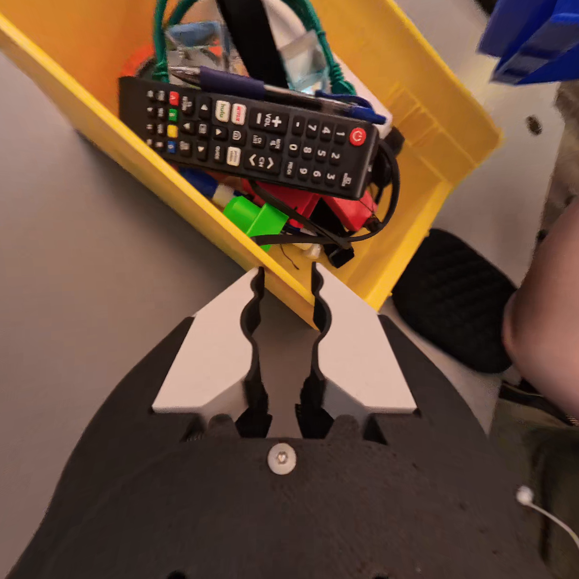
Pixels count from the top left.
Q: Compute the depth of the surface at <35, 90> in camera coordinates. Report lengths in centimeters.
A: 18.7
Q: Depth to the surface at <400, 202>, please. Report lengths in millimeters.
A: 244
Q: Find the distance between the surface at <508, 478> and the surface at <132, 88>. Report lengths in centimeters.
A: 52.9
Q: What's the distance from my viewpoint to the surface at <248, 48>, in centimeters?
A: 14.1
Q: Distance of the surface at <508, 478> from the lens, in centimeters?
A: 30.1
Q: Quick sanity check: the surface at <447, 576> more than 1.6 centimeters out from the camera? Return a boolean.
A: true
